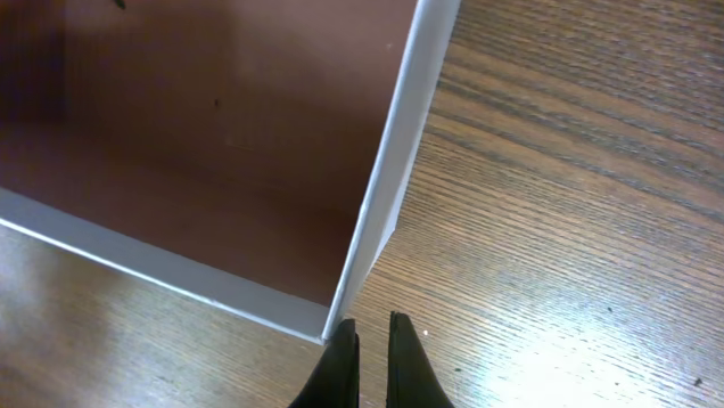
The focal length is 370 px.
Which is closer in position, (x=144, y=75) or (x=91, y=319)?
(x=144, y=75)

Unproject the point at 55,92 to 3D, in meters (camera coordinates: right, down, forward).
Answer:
(-0.162, -0.059, 0.192)

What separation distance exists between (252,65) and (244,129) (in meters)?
0.03

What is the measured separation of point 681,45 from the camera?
12.9 cm

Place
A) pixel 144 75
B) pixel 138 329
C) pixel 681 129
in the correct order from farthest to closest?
pixel 138 329
pixel 144 75
pixel 681 129

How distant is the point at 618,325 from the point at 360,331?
0.12 metres

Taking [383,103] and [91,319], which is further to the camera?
[91,319]

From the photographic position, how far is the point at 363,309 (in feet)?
0.61

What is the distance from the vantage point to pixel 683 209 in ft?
0.46

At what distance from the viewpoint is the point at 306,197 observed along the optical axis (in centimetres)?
17.6

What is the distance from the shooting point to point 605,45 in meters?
0.13

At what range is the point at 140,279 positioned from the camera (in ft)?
0.71

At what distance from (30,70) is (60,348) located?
185 mm

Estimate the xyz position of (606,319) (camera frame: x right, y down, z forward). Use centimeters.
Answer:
(10.4, 4.9, 15.6)

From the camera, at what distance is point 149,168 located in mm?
177

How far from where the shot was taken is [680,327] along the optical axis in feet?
0.49

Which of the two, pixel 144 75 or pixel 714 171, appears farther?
pixel 144 75

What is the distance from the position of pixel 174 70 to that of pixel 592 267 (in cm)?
21.0

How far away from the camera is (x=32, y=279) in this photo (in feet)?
0.79

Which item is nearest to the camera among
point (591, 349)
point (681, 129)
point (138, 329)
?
point (681, 129)

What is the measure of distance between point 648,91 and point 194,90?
7.58 inches

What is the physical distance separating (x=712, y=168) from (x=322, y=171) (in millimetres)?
151

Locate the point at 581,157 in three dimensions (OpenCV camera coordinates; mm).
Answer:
(86, -18, 145)
